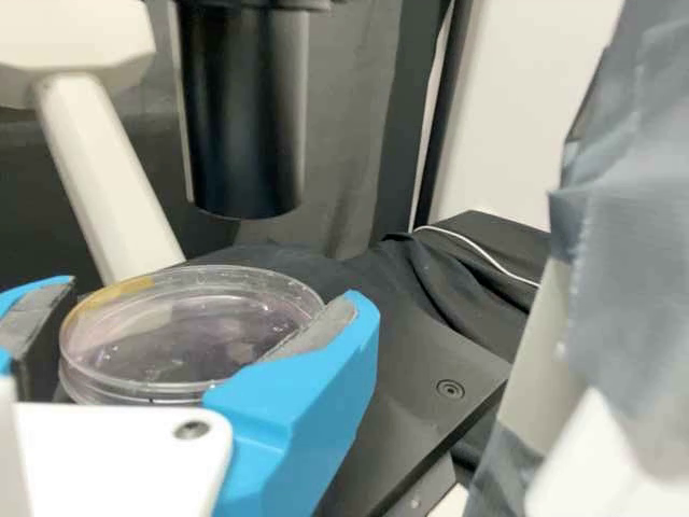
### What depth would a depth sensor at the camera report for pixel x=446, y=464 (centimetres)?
20.3

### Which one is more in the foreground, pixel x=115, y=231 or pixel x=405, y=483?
pixel x=405, y=483

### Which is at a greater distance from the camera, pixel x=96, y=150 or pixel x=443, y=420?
pixel x=96, y=150

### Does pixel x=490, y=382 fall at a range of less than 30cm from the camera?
Yes

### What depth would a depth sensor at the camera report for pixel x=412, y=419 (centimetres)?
20.6

